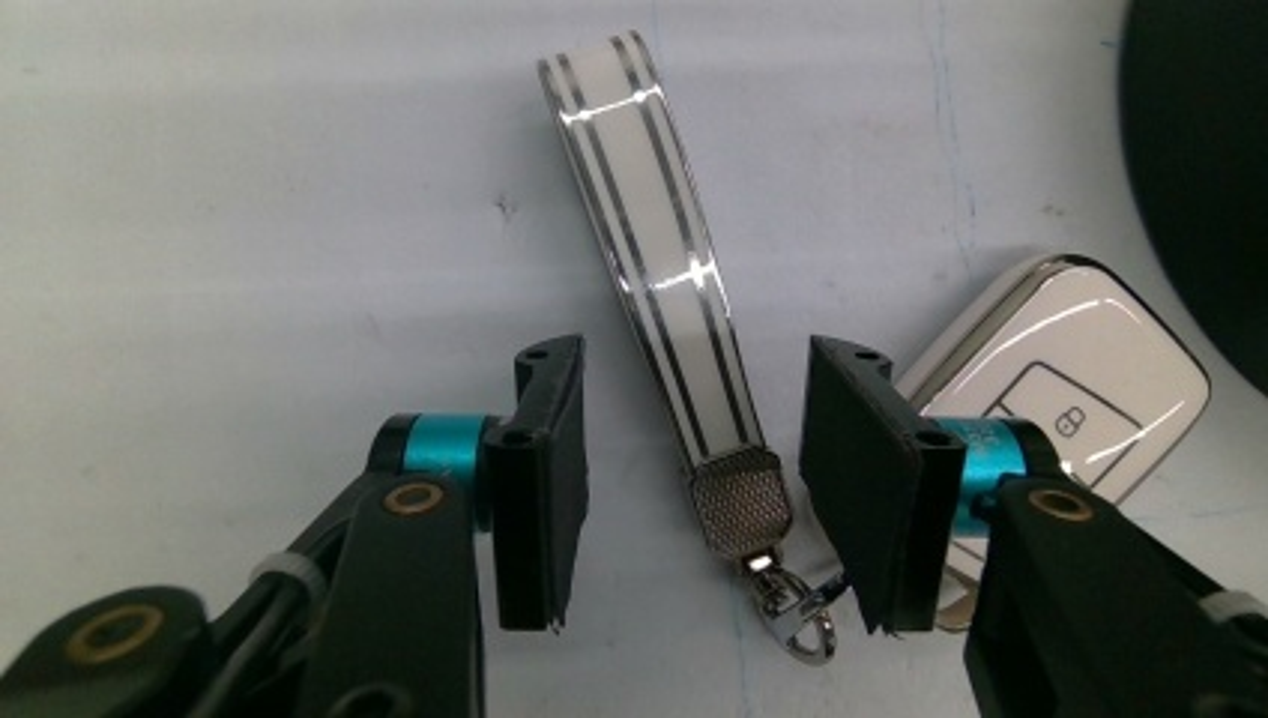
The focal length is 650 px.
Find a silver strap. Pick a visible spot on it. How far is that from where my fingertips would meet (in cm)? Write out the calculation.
Where the fingertips would meet: pixel (689, 402), depth ≈ 11.4 cm
Silver strap: pixel (605, 94), depth ≈ 10.3 cm
Ahead = object depth - fingertip depth = 10.3 - 11.4 = -1.1 cm
Right of the fingertips ≈ -1.4 cm
Down from the fingertips ≈ -5.0 cm
Straight-line distance = √(ahead² + right² + down²) = √((-1.1)² + (-1.4)² + (-5.0)²) = 5.3 cm
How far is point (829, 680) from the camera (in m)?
0.120
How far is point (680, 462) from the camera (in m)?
0.118
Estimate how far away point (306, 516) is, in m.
0.117
